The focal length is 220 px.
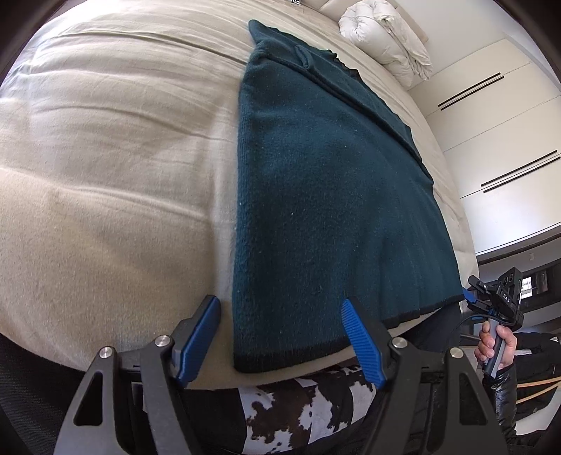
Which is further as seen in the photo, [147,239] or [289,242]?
[289,242]

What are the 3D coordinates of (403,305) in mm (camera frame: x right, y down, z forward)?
(134, 71, 198)

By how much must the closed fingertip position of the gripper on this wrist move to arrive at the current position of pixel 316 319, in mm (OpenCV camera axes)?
(24, 17, 2)

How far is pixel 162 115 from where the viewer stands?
11.9 centimetres

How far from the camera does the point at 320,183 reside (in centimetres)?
17.0

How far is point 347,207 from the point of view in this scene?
0.594 ft

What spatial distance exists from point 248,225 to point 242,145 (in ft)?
0.201

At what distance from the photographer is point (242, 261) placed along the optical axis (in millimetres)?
119

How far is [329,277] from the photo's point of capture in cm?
14.8

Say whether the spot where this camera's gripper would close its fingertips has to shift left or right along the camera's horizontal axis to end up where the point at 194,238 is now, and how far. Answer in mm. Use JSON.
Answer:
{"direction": "left", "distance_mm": 49}

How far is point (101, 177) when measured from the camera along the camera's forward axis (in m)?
0.090

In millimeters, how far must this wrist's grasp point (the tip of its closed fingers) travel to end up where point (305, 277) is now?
22

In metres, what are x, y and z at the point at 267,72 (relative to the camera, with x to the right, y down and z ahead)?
(-0.014, -0.184, 0.184)

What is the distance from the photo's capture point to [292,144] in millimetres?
167

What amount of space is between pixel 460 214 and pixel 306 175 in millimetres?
824

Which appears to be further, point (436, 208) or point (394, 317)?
point (436, 208)

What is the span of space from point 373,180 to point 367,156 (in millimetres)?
36

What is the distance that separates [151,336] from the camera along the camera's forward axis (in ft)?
0.291

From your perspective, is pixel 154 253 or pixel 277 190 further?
pixel 277 190

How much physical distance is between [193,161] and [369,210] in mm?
164

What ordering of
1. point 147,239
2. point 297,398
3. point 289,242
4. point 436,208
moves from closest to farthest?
point 147,239 → point 289,242 → point 297,398 → point 436,208

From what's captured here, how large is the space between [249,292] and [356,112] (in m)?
0.310

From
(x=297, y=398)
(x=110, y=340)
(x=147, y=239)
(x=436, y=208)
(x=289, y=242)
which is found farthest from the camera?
(x=436, y=208)

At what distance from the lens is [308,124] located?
19.0 centimetres

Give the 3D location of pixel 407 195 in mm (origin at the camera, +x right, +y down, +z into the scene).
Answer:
(196, -69, 284)

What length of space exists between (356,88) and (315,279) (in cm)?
36.5

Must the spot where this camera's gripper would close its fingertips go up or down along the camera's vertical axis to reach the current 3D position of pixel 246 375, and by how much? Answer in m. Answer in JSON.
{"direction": "down", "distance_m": 0.044}
